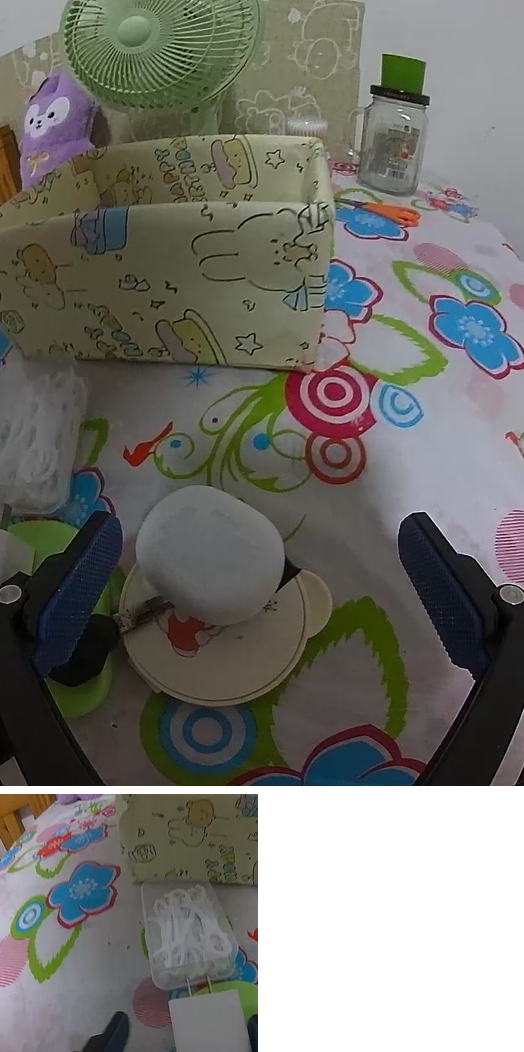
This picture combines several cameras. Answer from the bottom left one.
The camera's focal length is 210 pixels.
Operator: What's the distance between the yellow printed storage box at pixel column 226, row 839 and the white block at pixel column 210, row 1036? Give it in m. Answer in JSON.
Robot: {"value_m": 0.143}
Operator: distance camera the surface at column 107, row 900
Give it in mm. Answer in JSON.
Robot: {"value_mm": 207}
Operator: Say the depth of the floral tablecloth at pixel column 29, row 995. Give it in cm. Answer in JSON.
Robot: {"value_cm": 16.2}
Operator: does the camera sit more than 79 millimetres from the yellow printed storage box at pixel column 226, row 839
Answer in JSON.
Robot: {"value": true}
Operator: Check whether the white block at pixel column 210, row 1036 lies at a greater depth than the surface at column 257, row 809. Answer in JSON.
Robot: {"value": false}
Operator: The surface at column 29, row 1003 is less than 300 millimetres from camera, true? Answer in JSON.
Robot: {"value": true}
